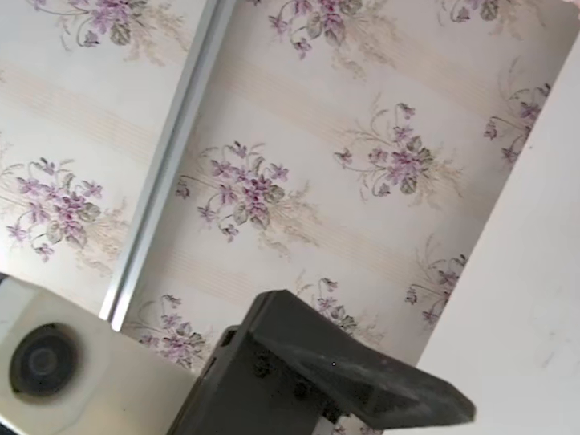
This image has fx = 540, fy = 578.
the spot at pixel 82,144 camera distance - 679 millimeters
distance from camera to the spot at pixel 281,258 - 724 millimeters
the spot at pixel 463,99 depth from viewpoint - 721 millimeters
